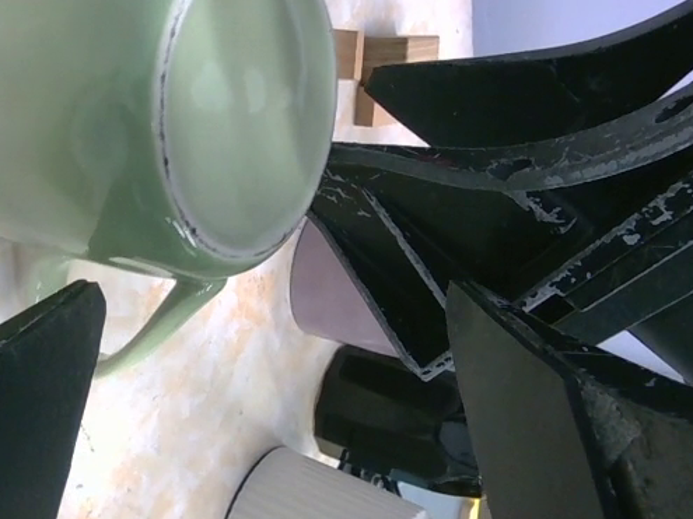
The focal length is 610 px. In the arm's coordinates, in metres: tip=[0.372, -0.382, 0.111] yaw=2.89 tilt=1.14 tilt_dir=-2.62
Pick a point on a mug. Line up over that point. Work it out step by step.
Mug: pixel (100, 74)
Where the gripper would land: (40, 250)
Offset right in the picture ≈ -0.043 m, after correcting for the viewing angle (in raw pixels, the point is right of the landing spot)
Offset up in the picture ≈ 0.051 m
Picture right, in the arm's axes = (cos(yaw), sin(yaw)) = (cos(2.89), sin(2.89)) = (-0.969, 0.249)
Picture up, in the arm's axes = (-sin(yaw), cos(yaw)) = (-0.249, -0.969)
Move = offset right × picture right + offset up × picture up = -0.043 × (-0.969, 0.249) + 0.051 × (-0.249, -0.969) = (0.029, -0.060) m
New position = tip + move = (0.372, -0.382) + (0.029, -0.060) = (0.401, -0.442) m
Length of the move = √(0.029² + (-0.060)²) = 0.067 m
Lined up already (within 0.02 m)? 0.067 ≥ 0.02, so no
